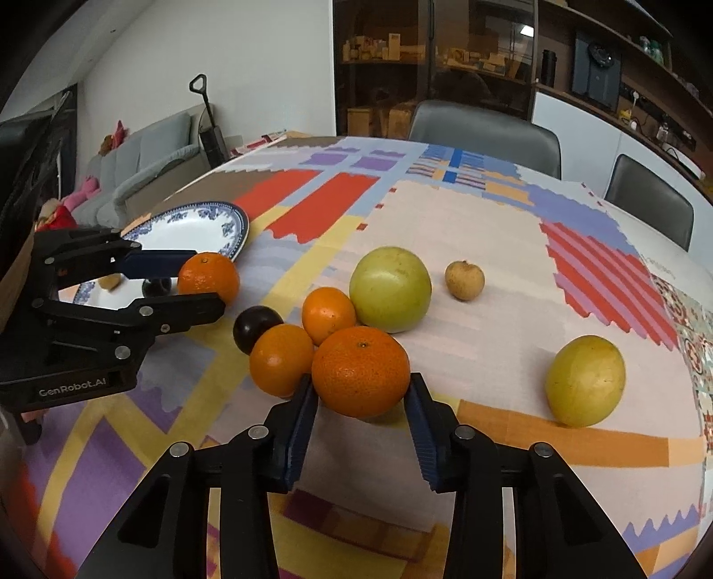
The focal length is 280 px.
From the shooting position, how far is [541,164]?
0.460 meters

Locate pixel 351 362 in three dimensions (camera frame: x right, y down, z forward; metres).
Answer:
(-0.004, 0.021, 0.102)

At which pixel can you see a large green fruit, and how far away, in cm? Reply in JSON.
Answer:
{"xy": [390, 290], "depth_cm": 13.9}

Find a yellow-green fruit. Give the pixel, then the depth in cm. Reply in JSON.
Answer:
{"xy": [584, 380], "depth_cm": 9.6}

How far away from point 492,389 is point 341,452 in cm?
8.7

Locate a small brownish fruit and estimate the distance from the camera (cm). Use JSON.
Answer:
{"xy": [465, 280], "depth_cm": 16.8}

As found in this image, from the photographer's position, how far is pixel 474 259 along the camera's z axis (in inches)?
8.45

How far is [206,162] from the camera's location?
1626 mm

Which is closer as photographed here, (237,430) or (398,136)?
(237,430)

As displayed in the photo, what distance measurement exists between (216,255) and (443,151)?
0.495m

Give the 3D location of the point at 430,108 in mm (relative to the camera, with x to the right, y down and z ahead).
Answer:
(159, -454, 495)

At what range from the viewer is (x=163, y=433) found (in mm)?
113

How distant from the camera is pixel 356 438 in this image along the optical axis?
0.120 metres

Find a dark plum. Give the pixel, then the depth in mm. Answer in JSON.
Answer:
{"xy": [256, 328], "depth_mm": 138}

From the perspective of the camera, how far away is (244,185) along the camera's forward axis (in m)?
0.346

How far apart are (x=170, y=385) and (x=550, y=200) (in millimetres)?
508

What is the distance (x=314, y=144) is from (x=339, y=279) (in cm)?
44.5

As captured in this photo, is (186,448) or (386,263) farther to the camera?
(386,263)

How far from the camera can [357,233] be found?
0.240 metres

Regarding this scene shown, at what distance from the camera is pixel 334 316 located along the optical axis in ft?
0.459

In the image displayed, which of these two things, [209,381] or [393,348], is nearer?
[393,348]
